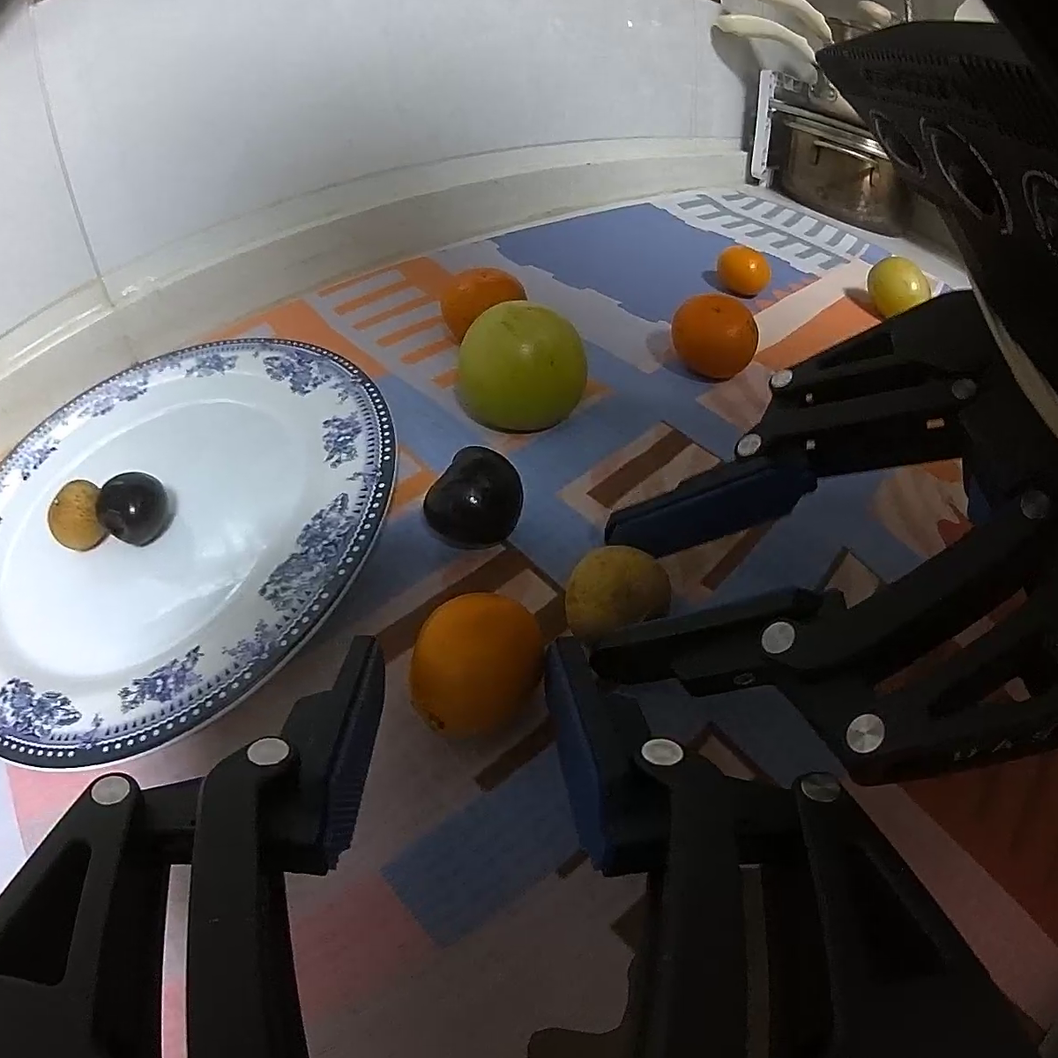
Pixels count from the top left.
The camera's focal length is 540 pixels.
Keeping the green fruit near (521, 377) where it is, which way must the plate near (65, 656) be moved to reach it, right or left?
Right
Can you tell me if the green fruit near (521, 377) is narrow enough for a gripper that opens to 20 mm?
No
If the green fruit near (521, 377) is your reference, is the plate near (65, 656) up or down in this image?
Down
